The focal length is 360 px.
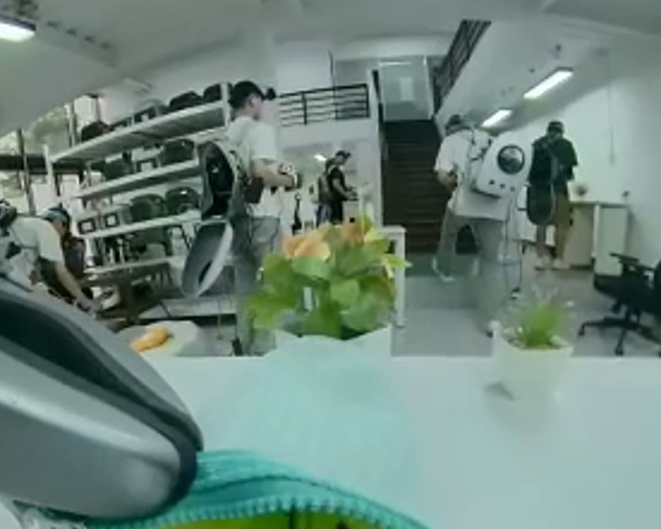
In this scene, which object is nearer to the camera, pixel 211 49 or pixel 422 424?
pixel 422 424

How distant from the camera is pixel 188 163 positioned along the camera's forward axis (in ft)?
9.838

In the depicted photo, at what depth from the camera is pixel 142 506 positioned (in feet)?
0.225

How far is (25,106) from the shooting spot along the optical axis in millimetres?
3591

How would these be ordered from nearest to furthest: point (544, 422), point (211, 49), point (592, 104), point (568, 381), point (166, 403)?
point (166, 403)
point (544, 422)
point (568, 381)
point (211, 49)
point (592, 104)

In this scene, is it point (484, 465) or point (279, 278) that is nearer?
point (484, 465)

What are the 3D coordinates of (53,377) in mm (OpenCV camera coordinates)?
(-69, 24, 73)

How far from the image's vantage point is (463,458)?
0.206m

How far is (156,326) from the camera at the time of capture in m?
2.586

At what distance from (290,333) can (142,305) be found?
3148 mm

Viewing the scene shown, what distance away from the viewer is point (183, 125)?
314.4cm

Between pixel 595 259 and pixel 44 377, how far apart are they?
473.8 cm

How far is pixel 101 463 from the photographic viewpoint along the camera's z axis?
0.064 metres

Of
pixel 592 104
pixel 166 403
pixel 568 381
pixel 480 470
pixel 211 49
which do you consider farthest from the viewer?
pixel 592 104

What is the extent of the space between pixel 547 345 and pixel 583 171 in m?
4.974

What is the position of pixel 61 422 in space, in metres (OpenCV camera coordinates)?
(-0.060, 0.032, 0.063)

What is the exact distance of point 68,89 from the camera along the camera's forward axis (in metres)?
3.517

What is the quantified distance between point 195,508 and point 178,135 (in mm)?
3794

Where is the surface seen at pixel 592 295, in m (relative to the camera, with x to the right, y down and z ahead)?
(2.424, 0.149, 3.065)

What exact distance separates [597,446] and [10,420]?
0.314m

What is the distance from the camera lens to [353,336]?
249 millimetres

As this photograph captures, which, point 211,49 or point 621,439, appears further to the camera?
point 211,49

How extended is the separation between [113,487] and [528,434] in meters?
0.264
